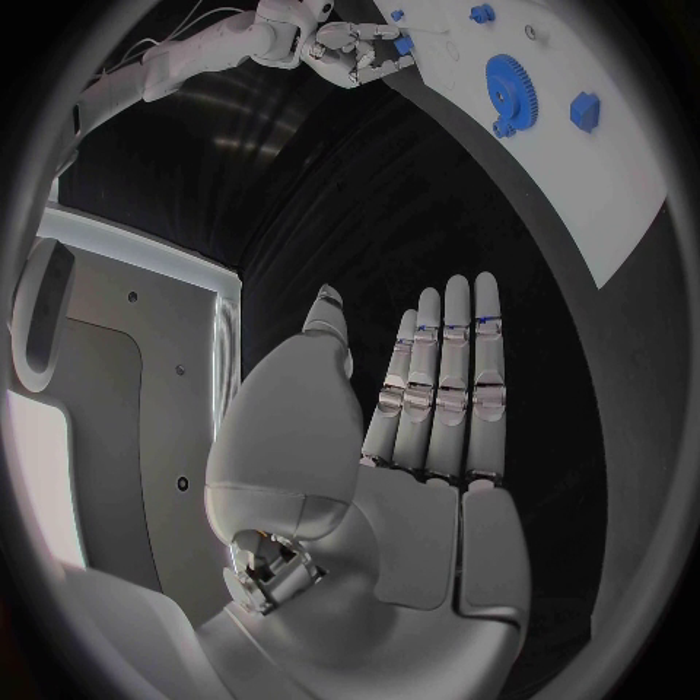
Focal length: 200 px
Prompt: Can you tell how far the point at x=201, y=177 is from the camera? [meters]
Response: 0.839 m

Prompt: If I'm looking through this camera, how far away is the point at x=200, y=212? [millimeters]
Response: 1015 mm

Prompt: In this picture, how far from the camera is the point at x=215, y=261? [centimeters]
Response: 137.8 cm

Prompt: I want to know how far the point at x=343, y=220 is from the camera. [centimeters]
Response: 78.6 cm

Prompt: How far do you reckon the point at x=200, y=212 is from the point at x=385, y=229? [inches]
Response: 51.8 in

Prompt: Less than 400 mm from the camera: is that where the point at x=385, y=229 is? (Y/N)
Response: N

